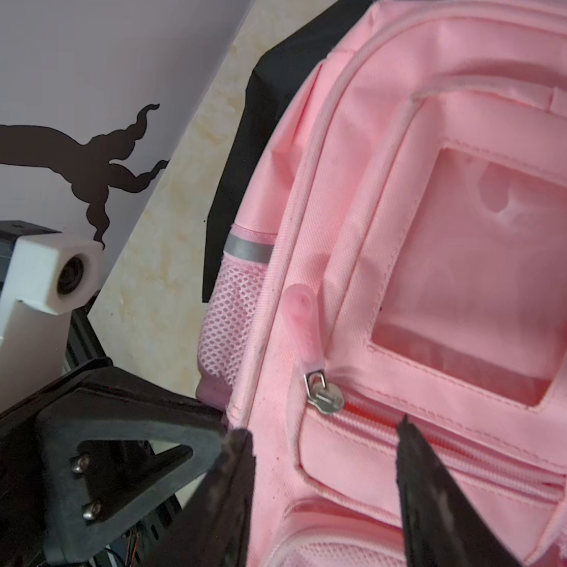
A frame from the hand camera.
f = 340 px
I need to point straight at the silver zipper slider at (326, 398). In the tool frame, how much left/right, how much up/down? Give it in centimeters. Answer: left: 0.5 centimeters; down: 2.8 centimeters
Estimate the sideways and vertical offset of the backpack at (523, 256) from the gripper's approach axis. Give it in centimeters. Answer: right: 7.5 centimeters; up: 2.5 centimeters
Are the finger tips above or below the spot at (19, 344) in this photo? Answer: below
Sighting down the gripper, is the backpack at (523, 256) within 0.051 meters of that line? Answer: no
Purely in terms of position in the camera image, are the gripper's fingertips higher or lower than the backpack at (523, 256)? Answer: lower
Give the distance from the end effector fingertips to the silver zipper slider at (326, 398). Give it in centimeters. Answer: 5.1 centimeters
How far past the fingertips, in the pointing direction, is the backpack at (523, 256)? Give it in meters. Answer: 0.063 meters
